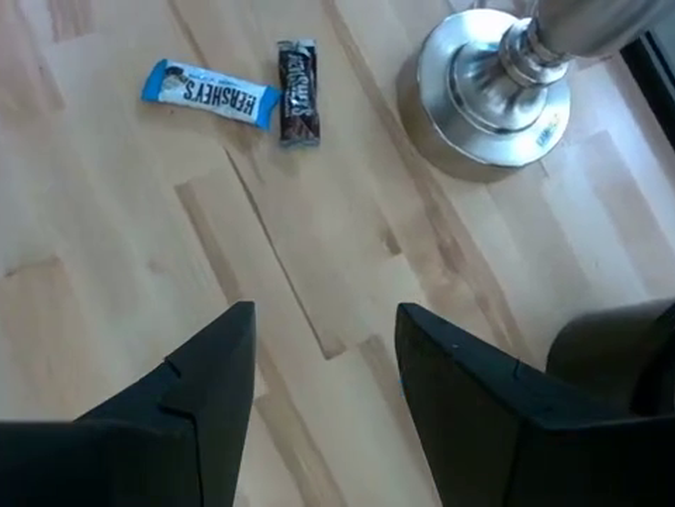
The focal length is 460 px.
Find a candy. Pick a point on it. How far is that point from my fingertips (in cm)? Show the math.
Where the fingertips would meet: at (338, 328), depth ≈ 10.9 cm
Candy: at (186, 85), depth ≈ 31.6 cm
Forward = object depth - fingertip depth = 31.6 - 10.9 = 20.7 cm
Right of the fingertips ≈ -8.5 cm
Down from the fingertips ≈ -13.2 cm
Distance = √(forward² + right² + down²) = √(20.7² + (-8.5)² + (-13.2)²) = 26.0 cm
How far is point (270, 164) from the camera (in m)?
0.333
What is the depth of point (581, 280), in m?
0.361
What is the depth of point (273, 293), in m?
0.319
